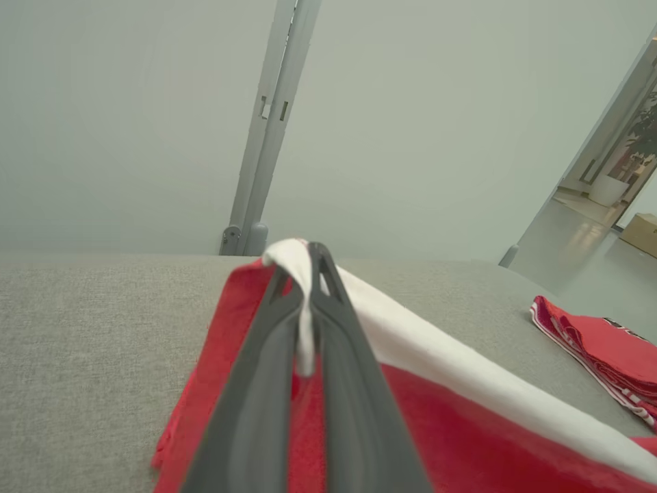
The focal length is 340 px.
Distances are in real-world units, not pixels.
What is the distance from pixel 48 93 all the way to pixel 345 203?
0.58 metres

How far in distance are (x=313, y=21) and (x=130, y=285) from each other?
0.51m

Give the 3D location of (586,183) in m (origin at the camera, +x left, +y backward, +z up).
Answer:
(-3.075, -4.144, 0.760)

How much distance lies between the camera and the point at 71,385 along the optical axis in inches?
7.18

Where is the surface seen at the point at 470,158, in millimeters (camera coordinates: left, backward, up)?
(-367, -888, 230)

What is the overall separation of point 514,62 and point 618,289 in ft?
6.37

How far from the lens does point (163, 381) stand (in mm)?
207

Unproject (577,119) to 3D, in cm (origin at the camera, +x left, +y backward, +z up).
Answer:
(-71.8, -99.0, 36.7)

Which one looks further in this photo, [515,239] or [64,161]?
[515,239]

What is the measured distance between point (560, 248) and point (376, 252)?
6.880 ft

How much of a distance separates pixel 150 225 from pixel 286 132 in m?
0.31

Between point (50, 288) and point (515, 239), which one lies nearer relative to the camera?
point (50, 288)

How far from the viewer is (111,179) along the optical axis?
1.709 feet

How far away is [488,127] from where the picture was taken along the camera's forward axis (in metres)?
0.86

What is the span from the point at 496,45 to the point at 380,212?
44.0cm

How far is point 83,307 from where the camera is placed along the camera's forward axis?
23.4 centimetres

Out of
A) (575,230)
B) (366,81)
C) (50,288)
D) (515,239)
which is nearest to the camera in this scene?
(50,288)

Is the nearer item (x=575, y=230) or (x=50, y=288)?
(x=50, y=288)

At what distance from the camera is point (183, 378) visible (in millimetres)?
213

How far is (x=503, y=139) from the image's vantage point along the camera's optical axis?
0.90 m

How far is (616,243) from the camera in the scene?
3083mm

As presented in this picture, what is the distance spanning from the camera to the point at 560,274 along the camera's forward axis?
1983 millimetres

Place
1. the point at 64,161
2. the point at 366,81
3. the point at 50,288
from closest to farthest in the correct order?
the point at 50,288 < the point at 64,161 < the point at 366,81
